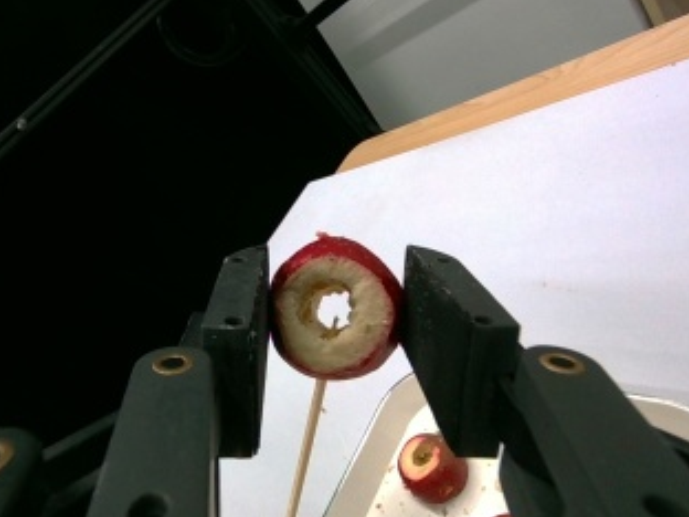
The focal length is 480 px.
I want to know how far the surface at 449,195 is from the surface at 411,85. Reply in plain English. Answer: The surface at 411,85 lies at a distance from the surface at 449,195 of about 1.496 m.
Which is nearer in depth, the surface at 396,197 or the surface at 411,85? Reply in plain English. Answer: The surface at 396,197 and the surface at 411,85 differ in depth, and the closer of them is the surface at 396,197.
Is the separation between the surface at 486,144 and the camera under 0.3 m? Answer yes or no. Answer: no
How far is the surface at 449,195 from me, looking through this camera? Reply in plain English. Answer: From where the picture was taken, the surface at 449,195 is about 0.392 m away.
